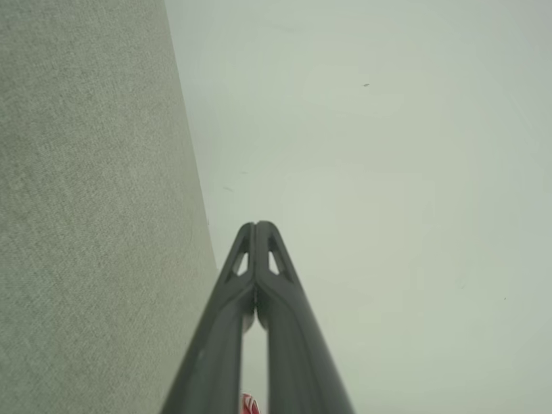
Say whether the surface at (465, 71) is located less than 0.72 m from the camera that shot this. yes
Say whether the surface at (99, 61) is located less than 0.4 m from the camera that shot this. yes
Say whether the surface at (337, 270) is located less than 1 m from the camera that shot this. yes
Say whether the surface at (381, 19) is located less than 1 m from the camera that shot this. yes
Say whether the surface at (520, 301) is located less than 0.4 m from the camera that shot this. no
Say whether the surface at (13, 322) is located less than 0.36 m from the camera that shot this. yes
